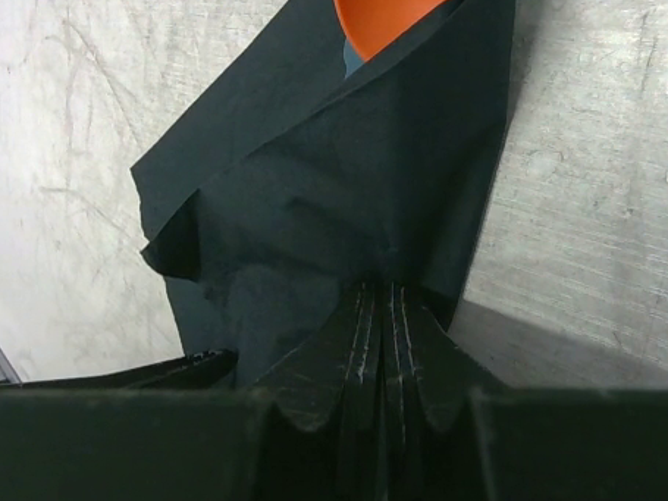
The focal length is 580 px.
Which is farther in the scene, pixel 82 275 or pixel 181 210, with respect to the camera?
pixel 82 275

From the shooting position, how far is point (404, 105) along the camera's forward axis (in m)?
0.117

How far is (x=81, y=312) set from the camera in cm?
34.8

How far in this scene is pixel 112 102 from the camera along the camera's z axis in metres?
0.283

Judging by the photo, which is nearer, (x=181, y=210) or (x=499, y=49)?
(x=499, y=49)

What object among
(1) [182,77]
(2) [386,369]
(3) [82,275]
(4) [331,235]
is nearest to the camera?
(2) [386,369]

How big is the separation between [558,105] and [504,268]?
38mm

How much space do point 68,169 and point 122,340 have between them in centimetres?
10.6

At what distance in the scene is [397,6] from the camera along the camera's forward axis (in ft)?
0.415

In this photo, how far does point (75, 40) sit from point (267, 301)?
0.715 ft

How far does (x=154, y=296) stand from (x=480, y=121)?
194mm

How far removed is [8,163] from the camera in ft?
1.417

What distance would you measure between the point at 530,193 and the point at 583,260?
0.72 inches

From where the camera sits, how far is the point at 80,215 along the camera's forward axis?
13.10 inches

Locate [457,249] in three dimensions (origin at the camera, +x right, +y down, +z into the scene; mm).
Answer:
(29, 0, 135)

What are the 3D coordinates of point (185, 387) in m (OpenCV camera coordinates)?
(-0.046, 0.043, 0.188)

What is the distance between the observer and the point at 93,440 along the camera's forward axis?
0.032m

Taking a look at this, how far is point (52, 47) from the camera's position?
1.109 ft

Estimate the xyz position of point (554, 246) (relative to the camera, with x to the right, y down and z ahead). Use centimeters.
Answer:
(4.7, -0.1, 12.0)

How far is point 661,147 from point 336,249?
0.077 m

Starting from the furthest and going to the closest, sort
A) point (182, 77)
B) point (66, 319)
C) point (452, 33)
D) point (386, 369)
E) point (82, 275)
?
point (66, 319) → point (82, 275) → point (182, 77) → point (452, 33) → point (386, 369)

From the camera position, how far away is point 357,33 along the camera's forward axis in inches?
5.20

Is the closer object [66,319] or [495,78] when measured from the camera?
[495,78]
